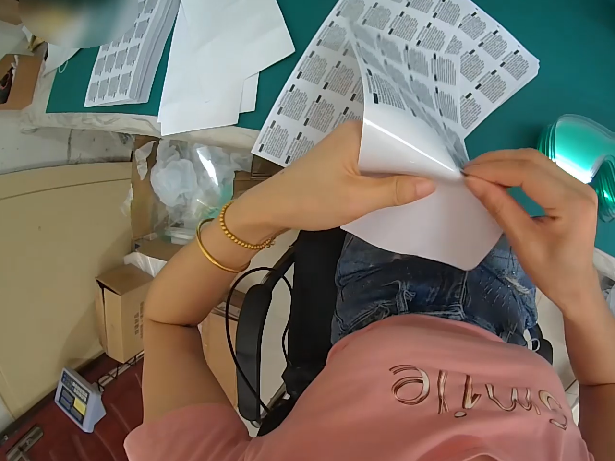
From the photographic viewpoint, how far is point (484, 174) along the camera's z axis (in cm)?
15.7

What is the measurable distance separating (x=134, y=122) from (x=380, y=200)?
391mm

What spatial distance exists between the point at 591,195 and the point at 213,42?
41.2cm

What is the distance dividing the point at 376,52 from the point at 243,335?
0.447 m

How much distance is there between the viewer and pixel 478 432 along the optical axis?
0.400 feet

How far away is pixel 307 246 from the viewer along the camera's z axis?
1.938ft

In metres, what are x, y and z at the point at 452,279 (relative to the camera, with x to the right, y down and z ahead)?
(0.178, 0.059, 0.331)

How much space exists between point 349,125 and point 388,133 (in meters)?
0.024

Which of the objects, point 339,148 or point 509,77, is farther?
point 509,77

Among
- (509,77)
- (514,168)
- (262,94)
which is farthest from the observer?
(262,94)

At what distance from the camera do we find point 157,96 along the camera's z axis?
34.7 cm

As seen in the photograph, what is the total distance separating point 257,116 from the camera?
31.5 centimetres

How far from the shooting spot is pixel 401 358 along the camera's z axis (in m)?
0.186

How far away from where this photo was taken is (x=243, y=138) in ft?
1.096

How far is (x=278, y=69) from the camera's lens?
30.2cm

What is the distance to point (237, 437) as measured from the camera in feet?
0.553

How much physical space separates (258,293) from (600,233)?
1.697 ft

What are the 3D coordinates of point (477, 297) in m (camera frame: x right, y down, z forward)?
(0.218, 0.085, 0.331)

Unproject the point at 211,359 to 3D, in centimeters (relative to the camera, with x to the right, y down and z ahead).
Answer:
(-41.3, 51.3, 109.4)

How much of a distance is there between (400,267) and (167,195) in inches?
27.24

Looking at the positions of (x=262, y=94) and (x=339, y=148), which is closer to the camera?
(x=339, y=148)

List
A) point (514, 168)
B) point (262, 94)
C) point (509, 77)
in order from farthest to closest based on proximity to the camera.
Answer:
point (262, 94) > point (509, 77) > point (514, 168)
